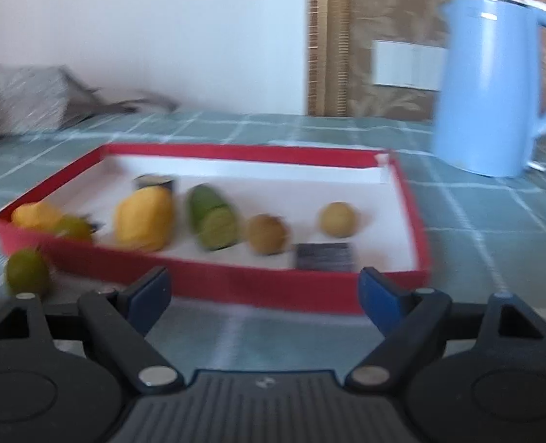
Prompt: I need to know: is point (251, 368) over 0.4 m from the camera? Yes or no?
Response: No

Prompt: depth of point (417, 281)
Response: 0.183 m

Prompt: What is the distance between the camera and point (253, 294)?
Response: 0.207 m

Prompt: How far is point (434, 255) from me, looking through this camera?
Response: 0.261 m

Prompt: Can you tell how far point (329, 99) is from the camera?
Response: 0.690 m

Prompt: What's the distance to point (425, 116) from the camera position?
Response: 0.689 m

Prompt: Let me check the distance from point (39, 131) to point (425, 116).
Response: 0.764 m

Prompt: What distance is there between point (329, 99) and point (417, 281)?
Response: 0.578 m

